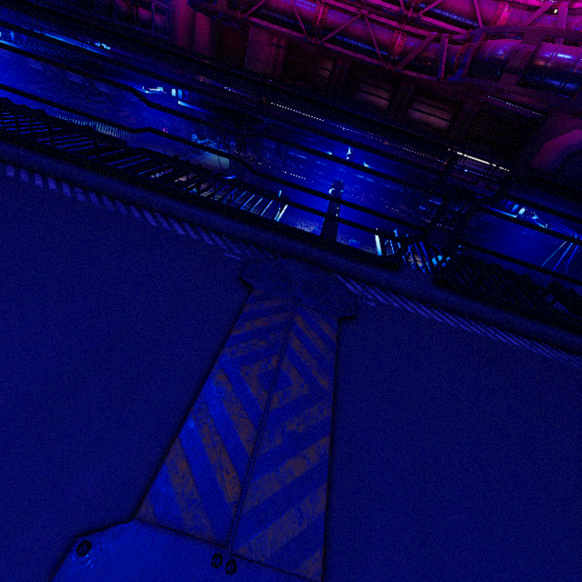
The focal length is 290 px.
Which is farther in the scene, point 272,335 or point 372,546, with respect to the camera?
point 272,335

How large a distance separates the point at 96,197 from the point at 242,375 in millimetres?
2606

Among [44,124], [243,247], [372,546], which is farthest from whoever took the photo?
[44,124]

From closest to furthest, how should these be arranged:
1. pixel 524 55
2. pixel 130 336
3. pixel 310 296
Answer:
pixel 130 336 < pixel 310 296 < pixel 524 55

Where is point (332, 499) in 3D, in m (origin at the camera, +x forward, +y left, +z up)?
(1.39, -0.20, -1.00)

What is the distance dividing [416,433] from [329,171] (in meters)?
15.9

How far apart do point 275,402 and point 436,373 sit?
1.40 m

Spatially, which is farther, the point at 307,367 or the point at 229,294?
the point at 229,294

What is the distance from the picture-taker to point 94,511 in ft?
3.72

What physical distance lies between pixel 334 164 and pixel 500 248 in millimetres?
13170

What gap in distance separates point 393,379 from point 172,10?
3834 cm

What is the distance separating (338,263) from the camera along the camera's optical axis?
3139 millimetres

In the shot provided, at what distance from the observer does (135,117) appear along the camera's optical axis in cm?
3375

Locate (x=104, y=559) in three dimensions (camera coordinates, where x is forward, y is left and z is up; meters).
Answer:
(1.02, 0.65, -0.94)

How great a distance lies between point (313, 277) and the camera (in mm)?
2889

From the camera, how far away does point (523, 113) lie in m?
20.8

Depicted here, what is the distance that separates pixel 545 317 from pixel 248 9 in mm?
24508

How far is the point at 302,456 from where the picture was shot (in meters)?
1.49

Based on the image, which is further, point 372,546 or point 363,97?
point 363,97

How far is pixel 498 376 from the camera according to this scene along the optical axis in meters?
2.50

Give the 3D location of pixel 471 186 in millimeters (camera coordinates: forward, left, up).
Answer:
(13094, -8122, 4685)

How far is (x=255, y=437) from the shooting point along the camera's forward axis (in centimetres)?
150

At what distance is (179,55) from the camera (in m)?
2.51
